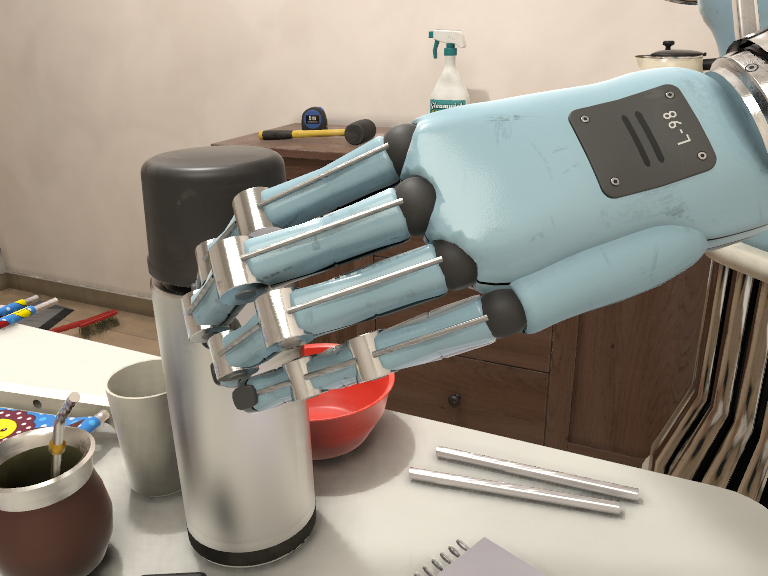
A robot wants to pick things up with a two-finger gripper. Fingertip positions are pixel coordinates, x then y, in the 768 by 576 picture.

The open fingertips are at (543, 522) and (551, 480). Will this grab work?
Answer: No

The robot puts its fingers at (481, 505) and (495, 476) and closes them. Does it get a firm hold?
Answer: Yes

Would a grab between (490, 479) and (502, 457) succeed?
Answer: Yes

